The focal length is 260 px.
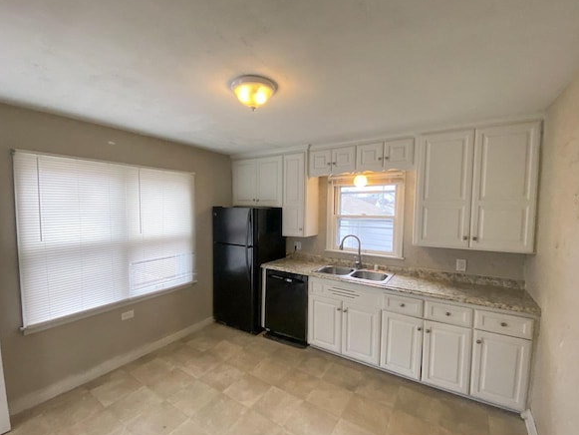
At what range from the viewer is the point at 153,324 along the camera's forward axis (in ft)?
9.91

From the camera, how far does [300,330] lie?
3103 millimetres

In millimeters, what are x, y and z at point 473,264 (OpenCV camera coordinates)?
(1836, 477, 2655)

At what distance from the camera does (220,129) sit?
2.65 m

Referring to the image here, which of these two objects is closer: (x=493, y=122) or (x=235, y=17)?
(x=235, y=17)

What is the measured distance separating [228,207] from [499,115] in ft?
10.1

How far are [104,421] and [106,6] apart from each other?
266cm

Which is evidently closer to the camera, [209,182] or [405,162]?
[405,162]

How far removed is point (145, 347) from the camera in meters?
2.92

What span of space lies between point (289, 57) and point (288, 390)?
259cm

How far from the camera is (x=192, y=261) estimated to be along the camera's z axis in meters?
3.44

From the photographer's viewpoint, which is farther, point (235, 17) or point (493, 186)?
point (493, 186)

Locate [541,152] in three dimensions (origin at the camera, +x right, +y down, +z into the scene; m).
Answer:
(2.00, -0.51, 2.15)

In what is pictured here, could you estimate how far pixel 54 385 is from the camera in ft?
7.35

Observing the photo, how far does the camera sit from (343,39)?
125cm

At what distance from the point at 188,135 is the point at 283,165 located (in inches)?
46.8

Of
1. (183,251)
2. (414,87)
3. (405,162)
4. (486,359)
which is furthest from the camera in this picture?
(183,251)

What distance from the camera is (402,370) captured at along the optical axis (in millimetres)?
2511

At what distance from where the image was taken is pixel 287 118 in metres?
2.34

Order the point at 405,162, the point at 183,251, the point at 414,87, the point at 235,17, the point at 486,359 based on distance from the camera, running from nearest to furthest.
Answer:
the point at 235,17 < the point at 414,87 < the point at 486,359 < the point at 405,162 < the point at 183,251

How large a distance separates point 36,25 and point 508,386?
12.1 ft

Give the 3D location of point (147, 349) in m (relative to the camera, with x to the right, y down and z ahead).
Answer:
(-1.61, 1.50, 2.94)

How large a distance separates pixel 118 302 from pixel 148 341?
0.63 m
